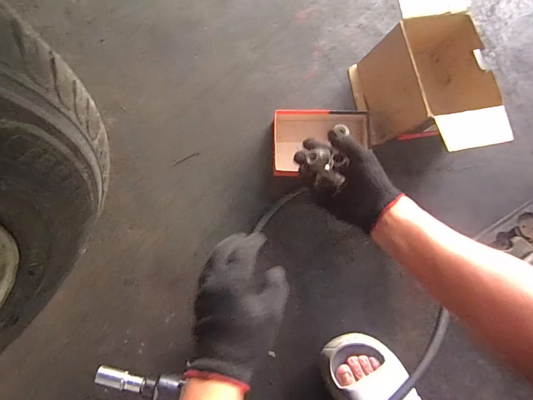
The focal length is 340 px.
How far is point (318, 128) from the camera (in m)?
0.637
